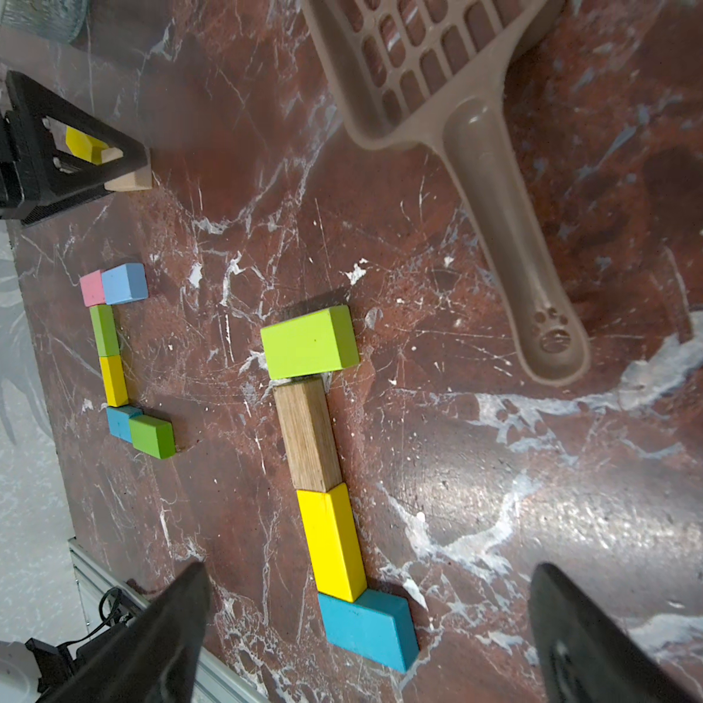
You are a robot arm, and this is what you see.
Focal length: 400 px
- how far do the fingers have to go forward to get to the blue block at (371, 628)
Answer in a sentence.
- The axial distance from the jaws to the blue block at (371, 628) is 6.9 cm.
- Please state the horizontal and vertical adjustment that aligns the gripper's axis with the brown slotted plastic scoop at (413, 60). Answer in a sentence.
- Aligning the claw with the brown slotted plastic scoop at (413, 60) in the gripper's frame takes 1.7 cm right and 11.6 cm up.
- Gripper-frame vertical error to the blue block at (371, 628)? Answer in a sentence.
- The up/down move of the end effector in its own frame that lines it up with the blue block at (371, 628) is 13.6 cm down.
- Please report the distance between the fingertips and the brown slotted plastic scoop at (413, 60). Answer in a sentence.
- From the fingertips, the distance to the brown slotted plastic scoop at (413, 60) comes to 17.9 cm.
